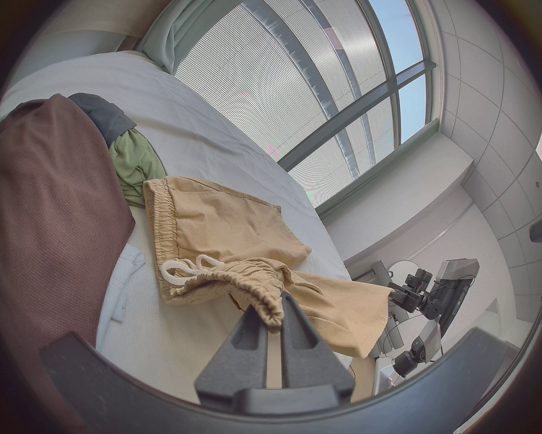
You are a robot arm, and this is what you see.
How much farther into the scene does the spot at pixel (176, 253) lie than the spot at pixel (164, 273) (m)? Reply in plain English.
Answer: The spot at pixel (176, 253) sits deeper in the scene than the spot at pixel (164, 273), by 0.032m.
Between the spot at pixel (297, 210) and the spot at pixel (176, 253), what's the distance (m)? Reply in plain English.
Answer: The spot at pixel (297, 210) and the spot at pixel (176, 253) sit about 0.766m from each other.
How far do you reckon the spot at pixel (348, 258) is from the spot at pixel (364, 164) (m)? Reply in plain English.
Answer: The spot at pixel (348, 258) and the spot at pixel (364, 164) are 1.351m apart.
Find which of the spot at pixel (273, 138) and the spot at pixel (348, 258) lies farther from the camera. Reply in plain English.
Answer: Between the spot at pixel (273, 138) and the spot at pixel (348, 258), the greater distance from the camera belongs to the spot at pixel (348, 258).
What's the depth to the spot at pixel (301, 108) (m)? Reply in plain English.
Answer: Looking through the camera, the spot at pixel (301, 108) is about 1.113m away.
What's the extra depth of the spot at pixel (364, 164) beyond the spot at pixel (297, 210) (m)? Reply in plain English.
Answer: From the camera, the spot at pixel (364, 164) is more distant than the spot at pixel (297, 210) by 0.907m.
